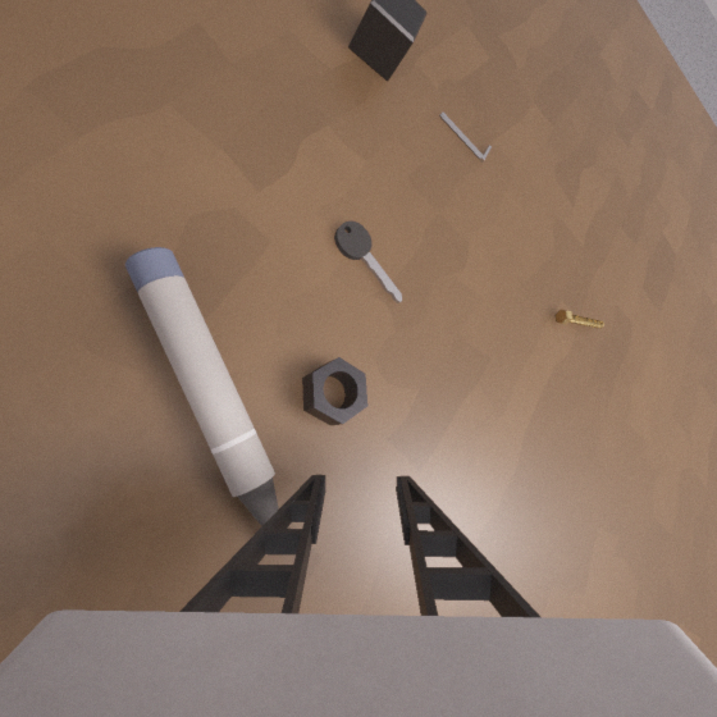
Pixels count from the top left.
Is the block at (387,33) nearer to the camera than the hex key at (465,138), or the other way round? block
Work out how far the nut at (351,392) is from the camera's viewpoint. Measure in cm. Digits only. 18.1
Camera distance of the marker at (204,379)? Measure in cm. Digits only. 14.3
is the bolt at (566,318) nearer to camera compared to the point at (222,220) nope
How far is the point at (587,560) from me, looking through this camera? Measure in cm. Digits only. 24.1
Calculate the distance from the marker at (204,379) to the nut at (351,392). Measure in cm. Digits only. 6.6
